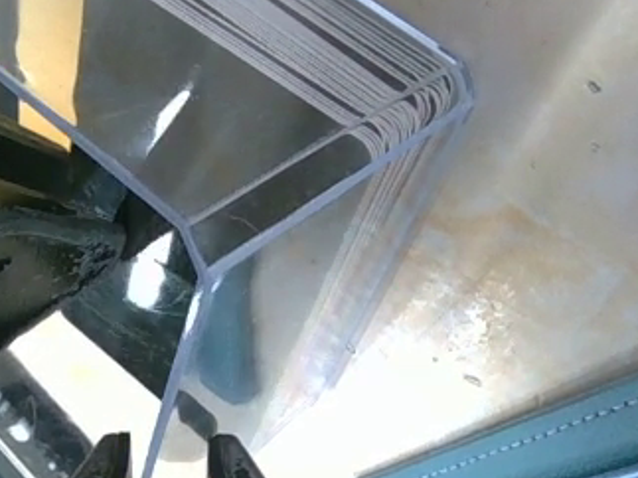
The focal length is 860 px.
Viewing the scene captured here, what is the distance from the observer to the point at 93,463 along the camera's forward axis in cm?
11.8

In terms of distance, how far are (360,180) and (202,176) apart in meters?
0.023

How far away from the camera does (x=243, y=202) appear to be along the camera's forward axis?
0.108 metres

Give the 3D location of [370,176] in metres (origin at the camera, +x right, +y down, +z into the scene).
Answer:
(0.007, -0.009, 0.129)

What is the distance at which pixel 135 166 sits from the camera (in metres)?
0.112

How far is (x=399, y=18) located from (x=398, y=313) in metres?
0.056

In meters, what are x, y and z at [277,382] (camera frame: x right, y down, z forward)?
(-0.008, 0.027, 0.158)

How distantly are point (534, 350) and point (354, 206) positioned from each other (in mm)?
45

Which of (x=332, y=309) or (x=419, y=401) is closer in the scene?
(x=332, y=309)

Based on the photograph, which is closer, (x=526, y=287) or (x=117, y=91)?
(x=117, y=91)

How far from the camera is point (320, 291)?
14.3cm

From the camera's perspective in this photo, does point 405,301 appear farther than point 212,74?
Yes

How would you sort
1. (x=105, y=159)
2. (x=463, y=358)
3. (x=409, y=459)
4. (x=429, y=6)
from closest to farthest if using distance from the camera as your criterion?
(x=105, y=159) < (x=429, y=6) < (x=463, y=358) < (x=409, y=459)

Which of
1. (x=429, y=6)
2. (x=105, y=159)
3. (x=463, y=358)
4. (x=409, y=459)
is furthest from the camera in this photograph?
(x=409, y=459)

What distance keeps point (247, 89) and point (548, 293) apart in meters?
0.061

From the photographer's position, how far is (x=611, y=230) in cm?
13.5

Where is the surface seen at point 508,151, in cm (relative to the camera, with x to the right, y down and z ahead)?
(2.9, -1.3, 14.0)

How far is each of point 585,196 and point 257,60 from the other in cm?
5.3

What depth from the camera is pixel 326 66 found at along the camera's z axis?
126 mm

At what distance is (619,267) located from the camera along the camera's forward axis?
13.6cm

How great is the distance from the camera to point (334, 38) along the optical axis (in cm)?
13.2

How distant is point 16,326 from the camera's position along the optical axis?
14.2cm

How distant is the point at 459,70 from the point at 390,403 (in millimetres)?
76
